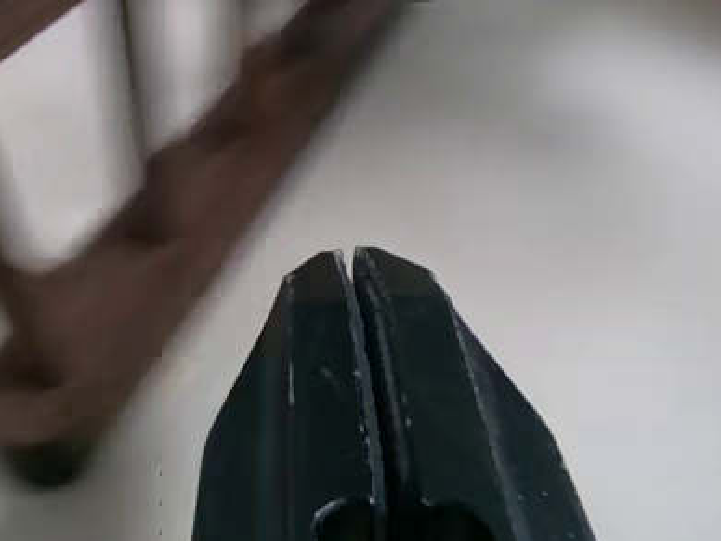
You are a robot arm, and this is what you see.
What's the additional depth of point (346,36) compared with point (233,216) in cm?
4.0 cm.
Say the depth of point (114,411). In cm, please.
13.9 cm.
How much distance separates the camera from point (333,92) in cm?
20.5 cm.
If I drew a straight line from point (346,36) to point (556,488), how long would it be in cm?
16.8 cm.
